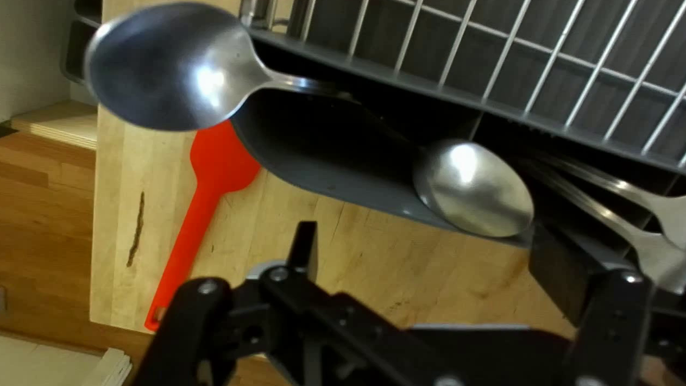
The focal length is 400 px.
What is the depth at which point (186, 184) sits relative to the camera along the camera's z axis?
33.8 centimetres

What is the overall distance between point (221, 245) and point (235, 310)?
0.872 feet

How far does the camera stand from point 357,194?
17.3 cm

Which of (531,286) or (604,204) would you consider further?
(531,286)

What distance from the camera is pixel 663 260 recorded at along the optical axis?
0.178 meters

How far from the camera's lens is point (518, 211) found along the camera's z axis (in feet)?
0.549

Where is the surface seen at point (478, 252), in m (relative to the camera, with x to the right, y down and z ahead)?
(0.124, 0.055, 0.363)

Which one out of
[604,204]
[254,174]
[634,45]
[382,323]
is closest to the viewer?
[382,323]

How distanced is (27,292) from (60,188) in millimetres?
491

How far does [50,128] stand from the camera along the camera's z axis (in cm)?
41.9

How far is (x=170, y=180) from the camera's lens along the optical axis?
336 millimetres

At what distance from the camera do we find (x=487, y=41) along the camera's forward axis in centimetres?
24.8

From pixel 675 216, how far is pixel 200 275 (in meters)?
0.353

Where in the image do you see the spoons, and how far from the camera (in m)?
[170, 68], 0.118 m

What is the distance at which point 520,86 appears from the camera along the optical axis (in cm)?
25.9

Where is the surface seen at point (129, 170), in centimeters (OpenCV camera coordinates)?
(-17.7, -1.8, 33.3)

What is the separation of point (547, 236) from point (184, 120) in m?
0.134

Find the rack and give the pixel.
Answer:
[559,49]

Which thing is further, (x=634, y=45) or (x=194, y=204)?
(x=194, y=204)
